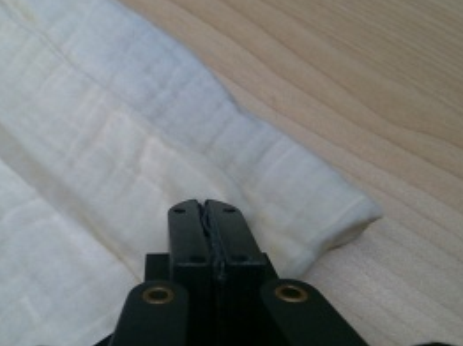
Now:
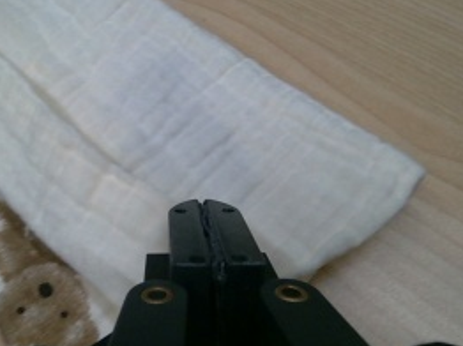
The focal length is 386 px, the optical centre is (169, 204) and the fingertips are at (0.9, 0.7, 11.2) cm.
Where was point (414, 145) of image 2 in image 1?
[382, 117]
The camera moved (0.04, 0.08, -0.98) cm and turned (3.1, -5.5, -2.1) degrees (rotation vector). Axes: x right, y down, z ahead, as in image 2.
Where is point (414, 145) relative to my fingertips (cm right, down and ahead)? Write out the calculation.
Same point in image 1: (382, 117)
Lens distortion: small
Corrected for the turn = (382, 117) rotated by (-3.1, 5.5, 2.1) degrees = (433, 143)
Disparity in x = 433 − 414 = 19 px
Pixels from centre = 433 − 169 = 264 px
Depth = (focal length × move right − pixels from centre × move ahead) / disparity = (386 × 0.04 − 264 × (-0.98)) / 19 = (15.44 − (-258.72)) / 19 = 274.16 / 19 = 14.4 cm
Right of the camera ≈ 9.3 cm
Down from the camera ≈ -2.2 cm
Offset = (right, down, depth) − fingertips = (9.3, -2.2, 14.4) − (0.9, 0.7, 11.2) = (8.4, -2.9, 3.2) cm
If I closed now, would that point be between the fingertips? no
